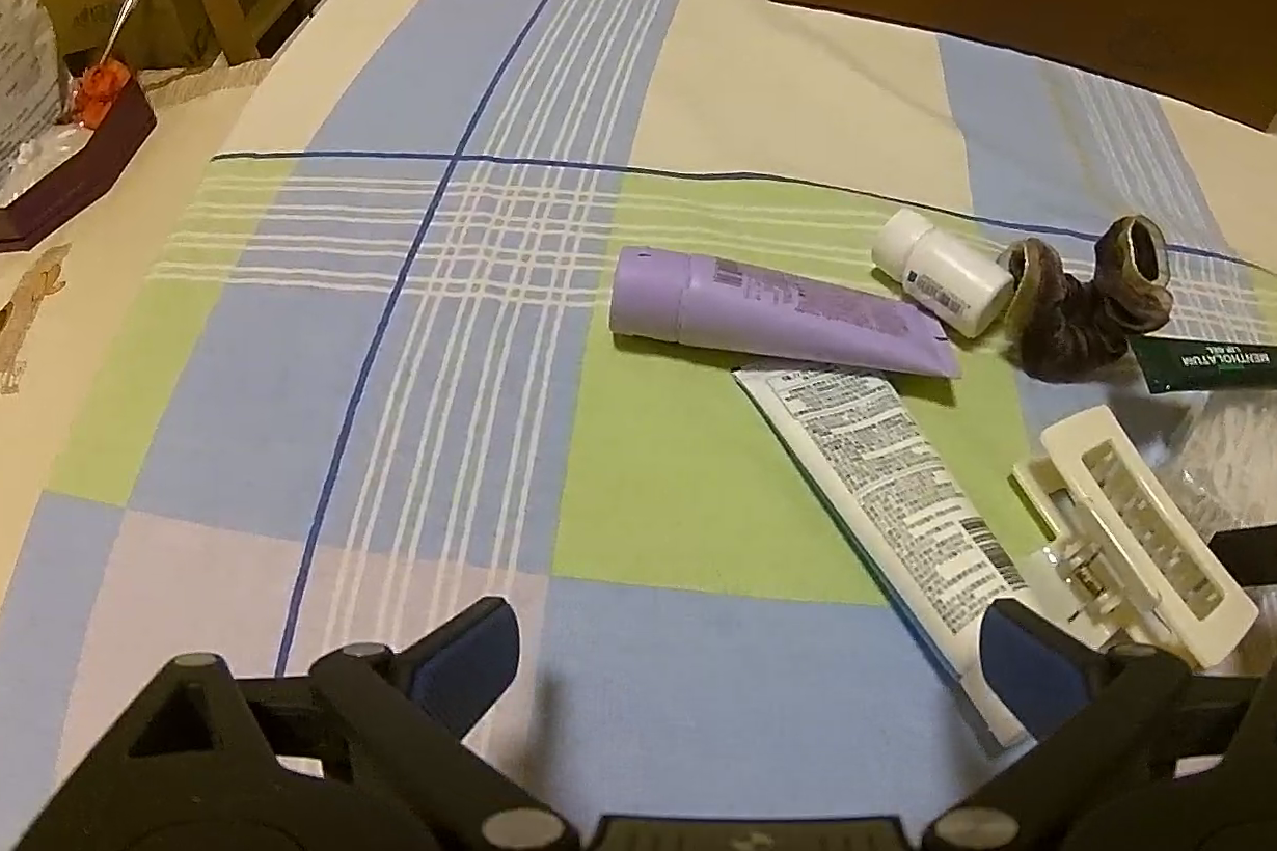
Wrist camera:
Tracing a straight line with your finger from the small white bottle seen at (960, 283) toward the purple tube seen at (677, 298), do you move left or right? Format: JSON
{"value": "left"}

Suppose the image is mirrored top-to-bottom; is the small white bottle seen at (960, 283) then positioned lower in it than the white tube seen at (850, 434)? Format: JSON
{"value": "yes"}

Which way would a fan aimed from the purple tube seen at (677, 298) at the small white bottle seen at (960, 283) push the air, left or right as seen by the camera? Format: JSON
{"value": "right"}

